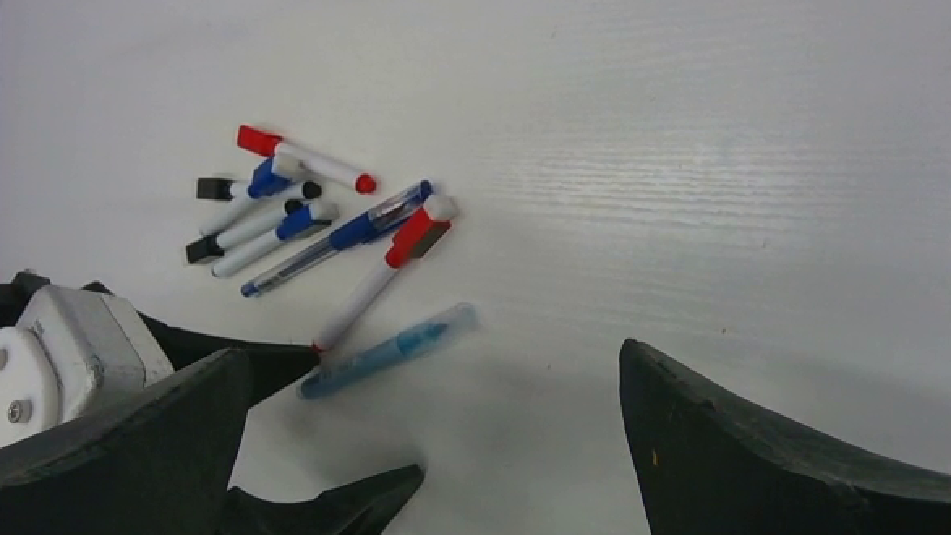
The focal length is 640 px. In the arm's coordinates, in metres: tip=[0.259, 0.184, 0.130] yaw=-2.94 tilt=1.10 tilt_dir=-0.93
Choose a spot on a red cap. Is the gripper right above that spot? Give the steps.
Red cap: pixel (255, 141)
Where the gripper would land: (628, 343)
Offset right in the image ~ -0.203 m
Offset up in the image ~ 0.107 m
Image right, in the arm's axes = (cos(yaw), sin(yaw)) = (cos(-2.94), sin(-2.94)) = (-0.980, -0.200)
Image up, in the arm's axes = (-sin(yaw), cos(yaw)) = (0.200, -0.980)
Move = offset right * image right + offset up * image up = -0.203 * (-0.980, -0.200) + 0.107 * (0.200, -0.980) = (0.220, -0.064) m
New position = tip + move = (0.259, 0.184) + (0.220, -0.064) = (0.479, 0.120) m
Distance to move = sqrt(0.220**2 + (-0.064)**2) = 0.229 m
Lined up (within 0.02 m)? 0.229 >= 0.02, so no
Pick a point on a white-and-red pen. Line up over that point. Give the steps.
White-and-red pen: pixel (428, 224)
Where the gripper would land: (628, 343)
Offset right in the image ~ -0.081 m
Offset up in the image ~ 0.049 m
Image right, in the arm's axes = (cos(yaw), sin(yaw)) = (cos(-2.94), sin(-2.94)) = (-0.980, -0.200)
Image up, in the arm's axes = (-sin(yaw), cos(yaw)) = (0.200, -0.980)
Move = offset right * image right + offset up * image up = -0.081 * (-0.980, -0.200) + 0.049 * (0.200, -0.980) = (0.089, -0.032) m
New position = tip + move = (0.259, 0.184) + (0.089, -0.032) = (0.348, 0.152) m
Distance to move = sqrt(0.089**2 + (-0.032)**2) = 0.095 m
Lined up before the move (within 0.02 m)? 0.095 >= 0.02, so no
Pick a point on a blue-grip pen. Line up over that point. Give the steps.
Blue-grip pen: pixel (381, 219)
Where the gripper would land: (628, 343)
Offset right in the image ~ -0.113 m
Offset up in the image ~ 0.055 m
Image right, in the arm's axes = (cos(yaw), sin(yaw)) = (cos(-2.94), sin(-2.94)) = (-0.980, -0.200)
Image up, in the arm's axes = (-sin(yaw), cos(yaw)) = (0.200, -0.980)
Move = offset right * image right + offset up * image up = -0.113 * (-0.980, -0.200) + 0.055 * (0.200, -0.980) = (0.122, -0.031) m
New position = tip + move = (0.259, 0.184) + (0.122, -0.031) = (0.381, 0.153) m
Distance to move = sqrt(0.122**2 + (-0.031)**2) = 0.126 m
Lined up before the move (within 0.02 m)? 0.126 >= 0.02, so no
